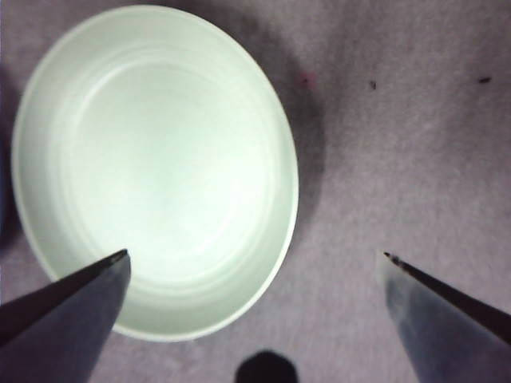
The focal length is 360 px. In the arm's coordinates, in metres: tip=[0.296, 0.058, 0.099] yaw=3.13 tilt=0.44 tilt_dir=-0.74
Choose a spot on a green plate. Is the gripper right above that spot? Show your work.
Green plate: at (155, 167)
Going straight down, the gripper lands at: (308, 222)
Offset right in the image: about -0.104 m
Offset up in the image: about 0.031 m
Image right, in the arm's axes = (cos(yaw), sin(yaw)) = (cos(3.13), sin(3.13)) = (-1.000, 0.012)
Image up, in the arm's axes = (-sin(yaw), cos(yaw)) = (-0.012, -1.000)
Move = offset right * image right + offset up * image up = -0.104 * (-1.000, 0.012) + 0.031 * (-0.012, -1.000) = (0.104, -0.032) m
New position = tip + move = (0.296, 0.058) + (0.104, -0.032) = (0.400, 0.026) m
Length of the move = sqrt(0.104^2 + (-0.032)^2) = 0.109 m
Lined up (within 0.02 m)? 0.109 >= 0.02, so no
